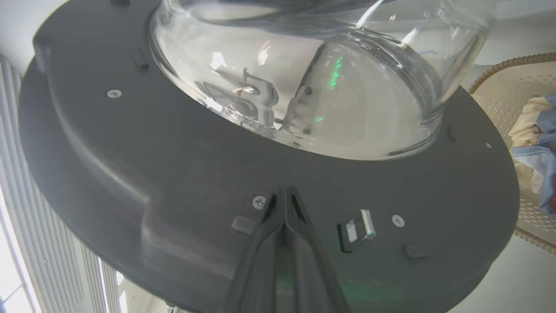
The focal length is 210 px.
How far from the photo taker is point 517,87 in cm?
32.5

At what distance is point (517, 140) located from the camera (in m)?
0.31

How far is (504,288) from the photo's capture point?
35.1 centimetres
